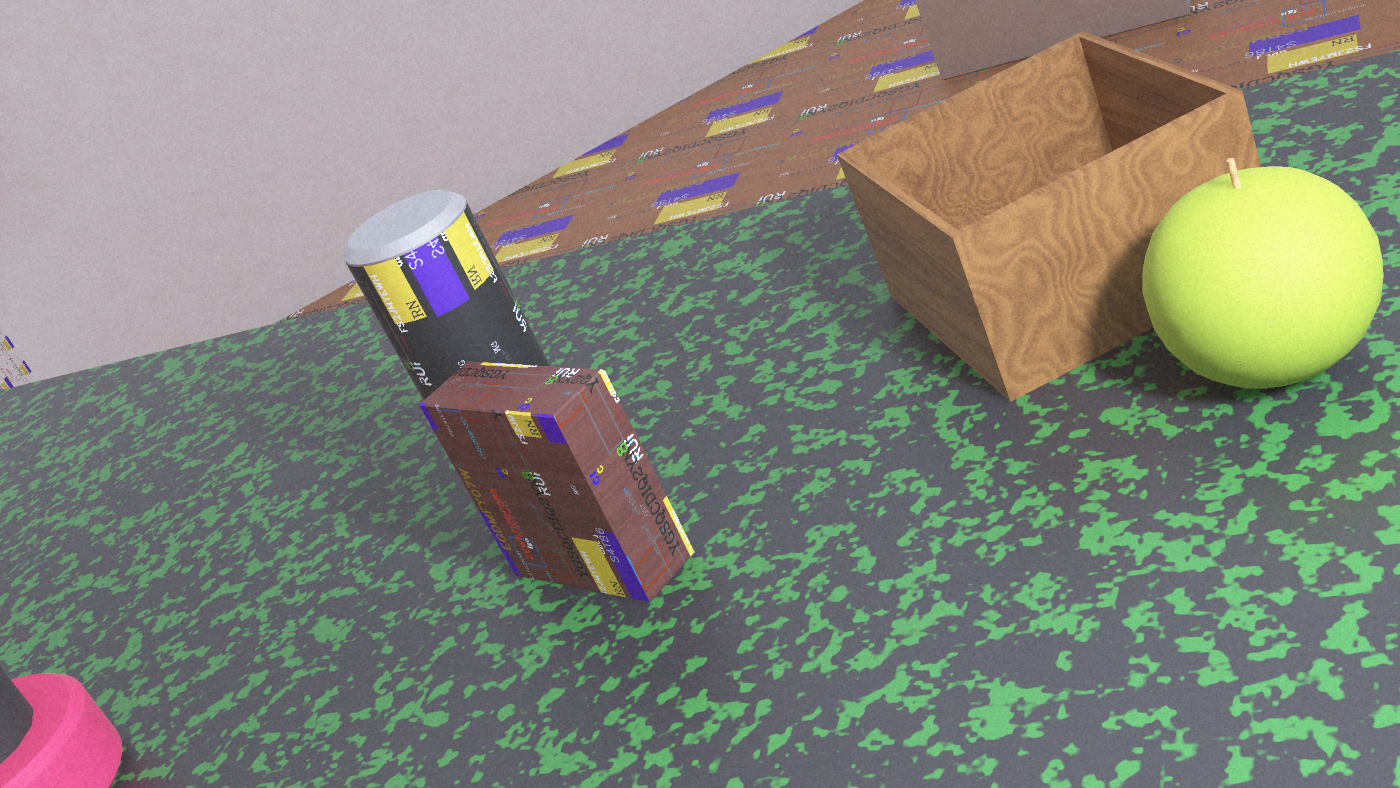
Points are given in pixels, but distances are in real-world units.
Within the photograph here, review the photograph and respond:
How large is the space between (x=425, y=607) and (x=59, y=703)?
144mm

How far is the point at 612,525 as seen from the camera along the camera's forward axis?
0.57 metres

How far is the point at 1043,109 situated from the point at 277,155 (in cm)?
268.3

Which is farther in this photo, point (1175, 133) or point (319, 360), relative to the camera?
point (319, 360)

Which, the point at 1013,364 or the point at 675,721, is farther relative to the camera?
the point at 1013,364

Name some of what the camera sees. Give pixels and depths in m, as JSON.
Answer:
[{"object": "box", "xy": [559, 476], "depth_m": 0.568}]

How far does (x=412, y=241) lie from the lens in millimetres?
609

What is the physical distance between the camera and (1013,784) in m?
0.44

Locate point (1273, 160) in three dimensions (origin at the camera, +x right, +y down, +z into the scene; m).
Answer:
(0.244, -0.099, 0.681)

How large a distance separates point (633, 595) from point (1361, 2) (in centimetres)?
233.8

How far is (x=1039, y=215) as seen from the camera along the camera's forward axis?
22.71 inches

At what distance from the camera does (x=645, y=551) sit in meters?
0.58

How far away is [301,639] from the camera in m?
0.66

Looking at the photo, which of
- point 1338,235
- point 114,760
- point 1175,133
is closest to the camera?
point 1338,235

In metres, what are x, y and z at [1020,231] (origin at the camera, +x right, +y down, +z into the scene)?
(0.115, -0.059, 0.577)

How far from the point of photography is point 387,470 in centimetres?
76.2

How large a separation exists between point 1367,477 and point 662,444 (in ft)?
0.95

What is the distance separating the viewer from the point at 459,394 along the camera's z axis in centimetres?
59.0
